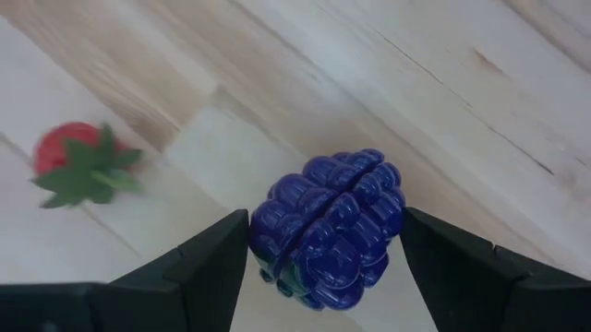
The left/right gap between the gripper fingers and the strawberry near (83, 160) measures 93 mm left.
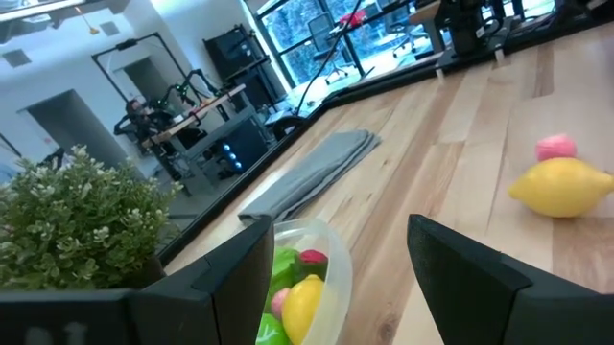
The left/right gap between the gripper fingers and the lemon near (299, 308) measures 18 mm left.
